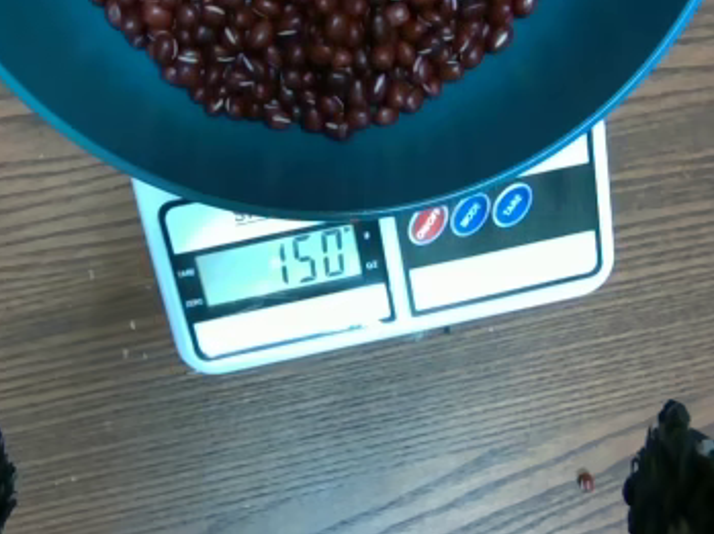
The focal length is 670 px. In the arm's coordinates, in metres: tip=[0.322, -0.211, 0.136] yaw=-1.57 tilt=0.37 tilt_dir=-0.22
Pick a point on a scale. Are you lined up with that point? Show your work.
Scale: pixel (285, 289)
Where the gripper would land: (301, 283)
Offset right in the picture ≈ -0.005 m
Offset up in the picture ≈ -0.002 m
Picture right, in the arm's axes = (cos(yaw), sin(yaw)) = (cos(-1.57), sin(-1.57)) = (0.001, -1.000)
Picture up, in the arm's axes = (-sin(yaw), cos(yaw)) = (1.000, 0.001)
Move = offset right * picture right + offset up * picture up = -0.005 * (0.001, -1.000) + (-0.002) * (1.000, 0.001) = (-0.002, 0.005) m
New position = tip + move = (0.322, -0.211) + (-0.002, 0.005) = (0.320, -0.206) m
Length of the move = sqrt((-0.002)^2 + 0.005^2) = 0.005 m
Lined up (within 0.02 m)? 0.005 < 0.02, so yes
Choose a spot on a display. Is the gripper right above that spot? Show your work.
Display: pixel (314, 258)
Where the gripper would land: (301, 283)
Offset right in the picture ≈ 0.004 m
Offset up in the picture ≈ 0.009 m
Picture right, in the arm's axes = (cos(yaw), sin(yaw)) = (cos(-1.57), sin(-1.57)) = (0.001, -1.000)
Picture up, in the arm's axes = (-sin(yaw), cos(yaw)) = (1.000, 0.001)
Move = offset right * picture right + offset up * picture up = 0.004 * (0.001, -1.000) + 0.009 * (1.000, 0.001) = (0.009, -0.004) m
New position = tip + move = (0.322, -0.211) + (0.009, -0.004) = (0.331, -0.215) m
Length of the move = sqrt(0.009^2 + (-0.004)^2) = 0.010 m
Lined up (within 0.02 m)? 0.010 < 0.02, so yes
